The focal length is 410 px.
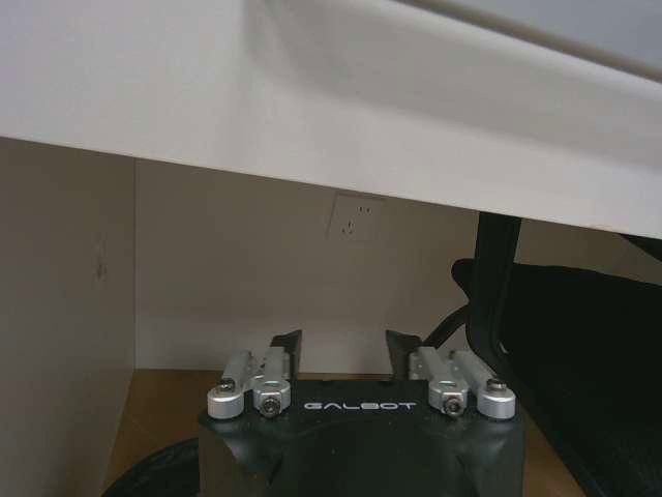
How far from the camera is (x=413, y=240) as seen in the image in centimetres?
77.7

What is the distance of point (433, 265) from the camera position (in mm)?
810

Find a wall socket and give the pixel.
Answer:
(355, 218)

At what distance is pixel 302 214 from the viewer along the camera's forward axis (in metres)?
0.696

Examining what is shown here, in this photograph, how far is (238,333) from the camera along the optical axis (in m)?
0.782

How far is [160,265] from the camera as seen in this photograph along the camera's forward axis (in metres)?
0.686

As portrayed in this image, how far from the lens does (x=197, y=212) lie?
0.651m

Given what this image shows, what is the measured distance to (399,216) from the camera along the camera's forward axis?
74.9 centimetres
